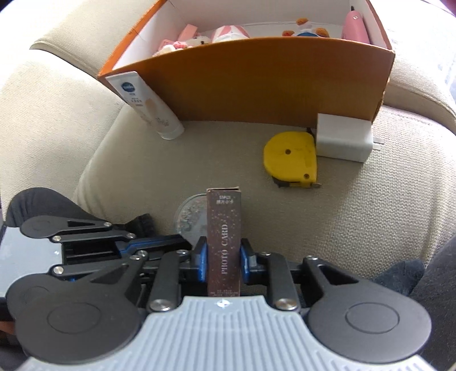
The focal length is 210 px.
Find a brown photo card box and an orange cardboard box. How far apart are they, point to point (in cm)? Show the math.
Brown photo card box: at (224, 234), depth: about 11.4 cm
Orange cardboard box: at (271, 83), depth: about 15.4 cm
Offset in the image plane: about 11.9 cm
Depth offset = 15.4 - 11.4 = 4.0 cm
Total distance = sqrt(offset in the image plane^2 + depth offset^2) = sqrt(11.9^2 + 4.0^2) = 12.6 cm
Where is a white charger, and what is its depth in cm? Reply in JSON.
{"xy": [342, 137], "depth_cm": 15.8}
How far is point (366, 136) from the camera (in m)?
0.149
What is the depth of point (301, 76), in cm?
13.6
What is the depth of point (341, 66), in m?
0.113
